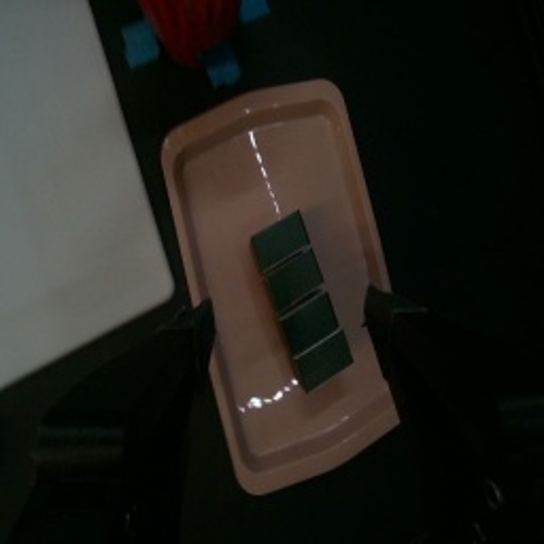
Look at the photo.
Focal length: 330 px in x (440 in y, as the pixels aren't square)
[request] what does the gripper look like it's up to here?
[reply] probably picking or placing blocks
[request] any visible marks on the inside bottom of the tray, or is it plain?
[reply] plain, just shiny glare spots
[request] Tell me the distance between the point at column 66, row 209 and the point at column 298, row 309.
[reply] 0.182 meters
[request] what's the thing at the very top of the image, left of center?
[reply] It's a red object with pieces of blue tape around it.
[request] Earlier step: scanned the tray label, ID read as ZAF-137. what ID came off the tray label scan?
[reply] ZAF-137
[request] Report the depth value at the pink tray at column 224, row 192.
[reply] 0.268 meters
